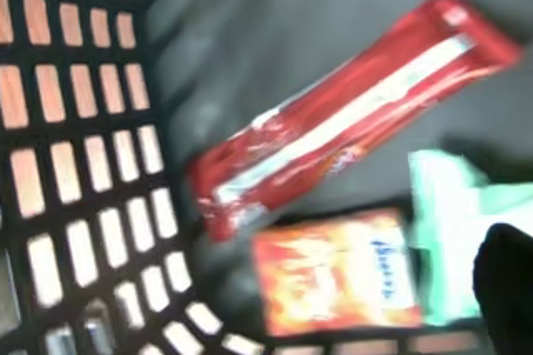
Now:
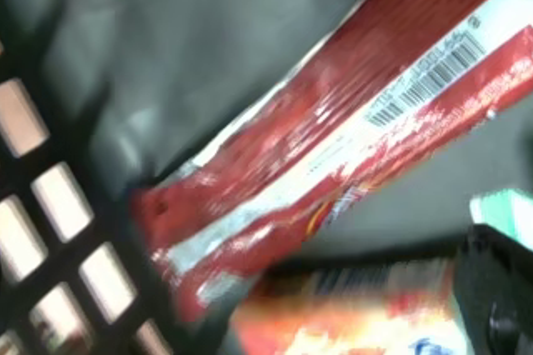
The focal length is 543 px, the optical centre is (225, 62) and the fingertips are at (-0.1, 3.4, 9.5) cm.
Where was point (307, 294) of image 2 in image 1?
[305, 224]
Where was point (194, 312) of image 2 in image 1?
[223, 237]
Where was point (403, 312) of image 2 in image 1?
[367, 223]
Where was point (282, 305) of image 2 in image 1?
[290, 229]
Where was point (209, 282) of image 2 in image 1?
[245, 209]
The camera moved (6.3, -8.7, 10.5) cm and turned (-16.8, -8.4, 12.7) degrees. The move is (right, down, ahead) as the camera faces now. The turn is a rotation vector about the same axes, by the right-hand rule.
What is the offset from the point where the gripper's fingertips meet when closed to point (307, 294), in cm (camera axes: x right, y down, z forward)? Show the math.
Same point in image 1: (305, 224)
Lens distortion: small
Without the rotation = (305, 224) rotated by (16.8, 8.4, -12.7) degrees = (400, 34)
Shift in y = 34 − 294 = -260 px
Pixels from centre = 34 − 62 = -28 px
Depth = (focal length × move down − pixels from centre × move ahead) ÷ shift = (543 × (-8.7) − (-28) × 10.5) ÷ (-260) = (-4724.1 − (-294)) ÷ (-260) = -4430.1 ÷ (-260) = 17.0 cm
Right of the camera = (x − centre x) × depth ÷ focal length = (307 − 225) × 17.0 ÷ 543 = 2.6 cm
Down from the camera = (y − centre y) × depth ÷ focal length = (294 − 62) × 17.0 ÷ 543 = 7.3 cm
From the fingertips = (right, down, depth) − fingertips = (2.6, 7.3, 17.0) − (-0.1, 3.4, 9.5) = (2.7, 3.9, 7.5) cm
Between the fingers? no
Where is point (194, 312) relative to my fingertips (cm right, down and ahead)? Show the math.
Same point in image 1: (223, 237)
Lens distortion: small
Without the rotation = (223, 237) rotated by (16.8, 8.4, -12.7) degrees = (321, 62)
Shift in y = 62 − 312 = -250 px
Pixels from centre = 62 − 62 = 0 px
Depth = (focal length × move down − pixels from centre × move ahead) ÷ shift = (543 × (-8.7) − 0 × 10.5) ÷ (-250) = (-4724.1 − 0) ÷ (-250) = -4724.1 ÷ (-250) = 18.9 cm
Right of the camera = (x − centre x) × depth ÷ focal length = (194 − 225) × 18.9 ÷ 543 = -1.1 cm
Down from the camera = (y − centre y) × depth ÷ focal length = (312 − 62) × 18.9 ÷ 543 = 8.7 cm
From the fingertips = (right, down, depth) − fingertips = (-1.1, 8.7, 18.9) − (-0.1, 3.4, 9.5) = (-1.0, 5.3, 9.4) cm
Between the fingers? no
